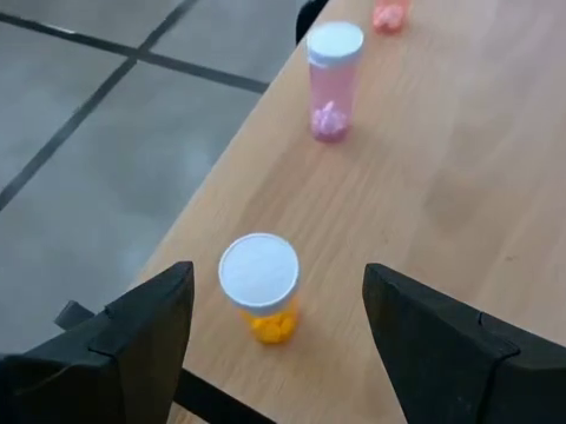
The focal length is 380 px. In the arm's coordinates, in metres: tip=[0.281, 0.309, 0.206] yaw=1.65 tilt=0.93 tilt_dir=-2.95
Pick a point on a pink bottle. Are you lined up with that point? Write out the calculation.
Pink bottle: at (336, 37)
Where the gripper would land if it went straight down: (289, 294)
Offset right in the picture: about 0.029 m
Offset up in the picture: about 0.123 m
Picture right, in the arm's axes = (cos(yaw), sin(yaw)) = (cos(1.65), sin(1.65)) = (-0.079, 0.997)
Picture up, in the arm's axes = (-sin(yaw), cos(yaw)) = (-0.997, -0.079)
Move = offset right * picture right + offset up * picture up = 0.029 * (-0.079, 0.997) + 0.123 * (-0.997, -0.079) = (-0.125, 0.019) m
Goal = tip + move = (0.281, 0.309) + (-0.125, 0.019) = (0.156, 0.328) m
Distance to move = sqrt((-0.125)^2 + 0.019^2) = 0.126 m
Lined up (within 0.02 m)? 0.126 >= 0.02, so no
